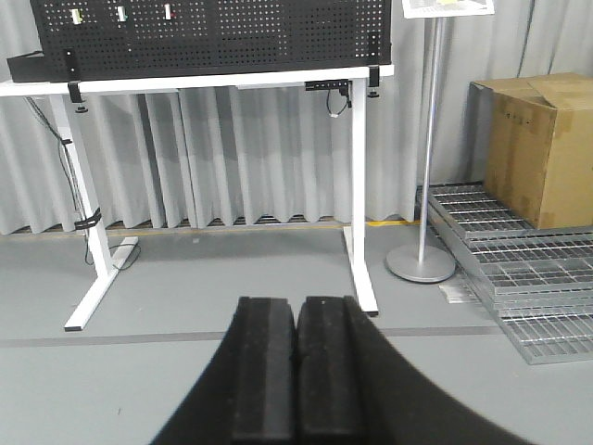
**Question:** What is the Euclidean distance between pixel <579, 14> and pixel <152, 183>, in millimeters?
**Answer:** 2069

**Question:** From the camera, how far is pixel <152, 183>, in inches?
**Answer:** 85.9

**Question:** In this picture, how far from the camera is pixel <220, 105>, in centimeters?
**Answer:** 206.2

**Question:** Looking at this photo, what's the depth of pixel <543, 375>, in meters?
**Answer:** 1.324

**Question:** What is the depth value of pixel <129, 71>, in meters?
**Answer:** 1.351

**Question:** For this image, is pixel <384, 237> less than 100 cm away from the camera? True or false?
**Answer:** false

